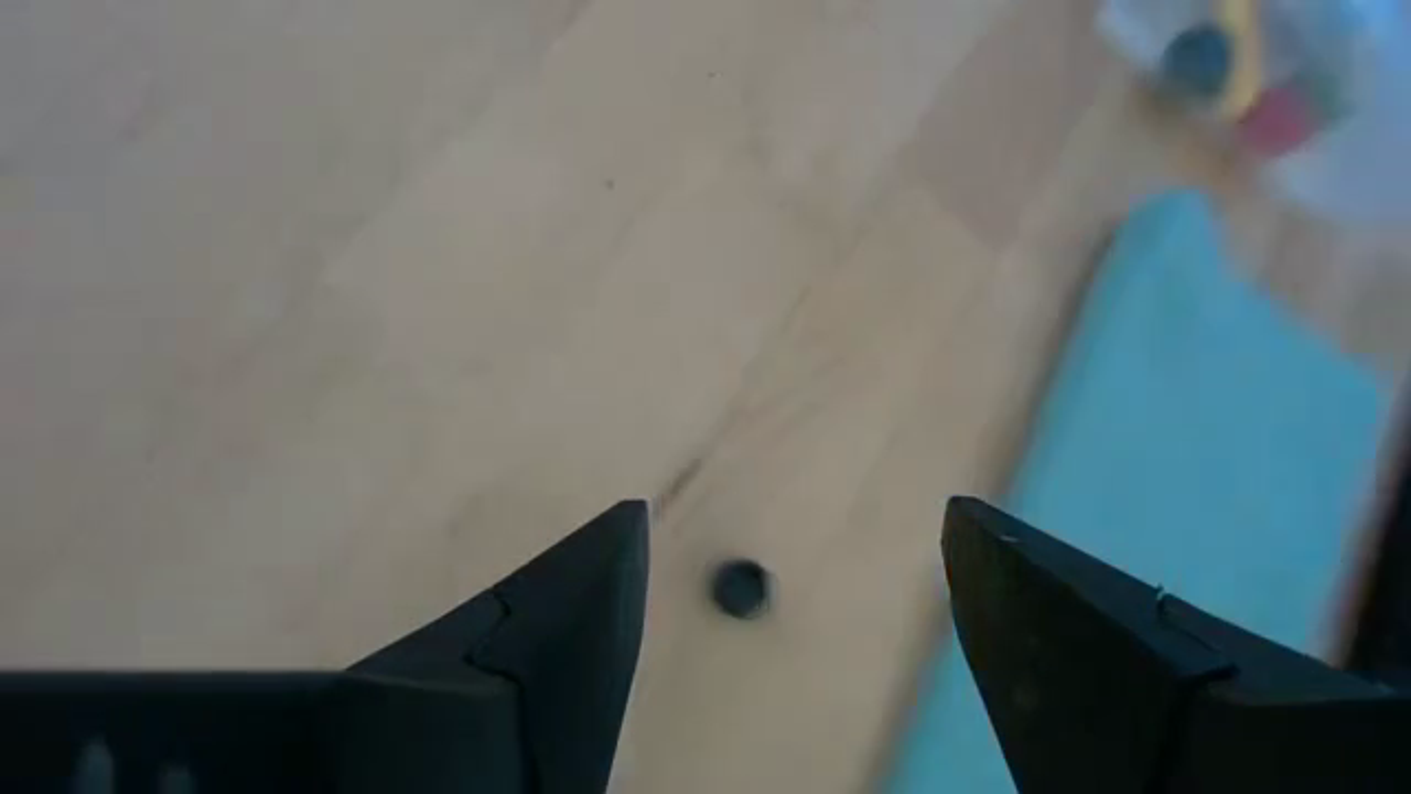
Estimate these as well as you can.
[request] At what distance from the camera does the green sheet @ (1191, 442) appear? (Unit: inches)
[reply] Roughly 10 in.
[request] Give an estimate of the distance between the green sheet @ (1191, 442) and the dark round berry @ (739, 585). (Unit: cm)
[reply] Roughly 18 cm.
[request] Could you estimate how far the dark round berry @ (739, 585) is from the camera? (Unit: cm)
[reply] Roughly 20 cm.
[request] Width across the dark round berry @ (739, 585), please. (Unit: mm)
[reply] Roughly 17 mm.
